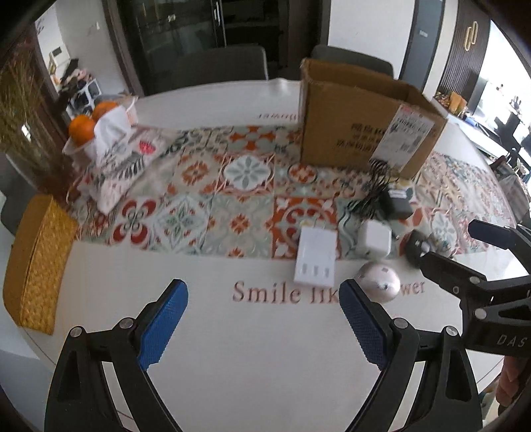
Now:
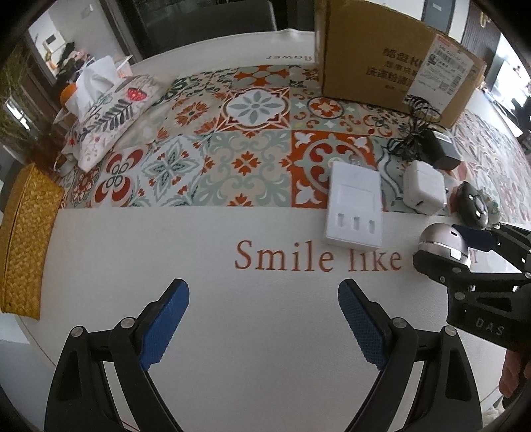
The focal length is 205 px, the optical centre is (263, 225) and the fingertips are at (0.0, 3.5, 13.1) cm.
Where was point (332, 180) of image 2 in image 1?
[300, 240]
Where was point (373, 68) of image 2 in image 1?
[342, 140]
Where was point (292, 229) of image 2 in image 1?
[272, 274]
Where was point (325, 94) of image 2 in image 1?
[303, 160]
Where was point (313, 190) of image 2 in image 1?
[287, 246]
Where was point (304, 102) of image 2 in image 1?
[285, 168]
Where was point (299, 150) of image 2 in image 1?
[279, 214]
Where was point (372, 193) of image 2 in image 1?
[329, 249]
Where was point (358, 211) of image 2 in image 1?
[317, 261]
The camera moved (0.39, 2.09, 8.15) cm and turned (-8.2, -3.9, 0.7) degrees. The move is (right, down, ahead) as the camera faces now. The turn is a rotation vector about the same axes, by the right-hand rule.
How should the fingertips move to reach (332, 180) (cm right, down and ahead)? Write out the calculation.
In image 1: (300, 240)
Lens distortion: too large to triangulate
Estimated depth: about 16.4 cm
Right of the camera: about 5.9 cm
Down from the camera: about -3.9 cm
From the fingertips = (right, down, depth) - fingertips = (5.9, -3.9, 16.4) - (0.0, 3.5, 13.1) = (5.9, -7.4, 3.3) cm
Would the fingertips close on that exact spot? no
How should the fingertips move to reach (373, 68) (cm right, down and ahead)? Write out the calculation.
In image 1: (342, 140)
Lens distortion: too large to triangulate
Estimated depth: about 16.6 cm
Right of the camera: about 13.4 cm
Down from the camera: about -19.2 cm
From the fingertips = (right, down, depth) - fingertips = (13.4, -19.2, 16.6) - (0.0, 3.5, 13.1) = (13.4, -22.7, 3.5) cm
Would the fingertips close on that exact spot? no
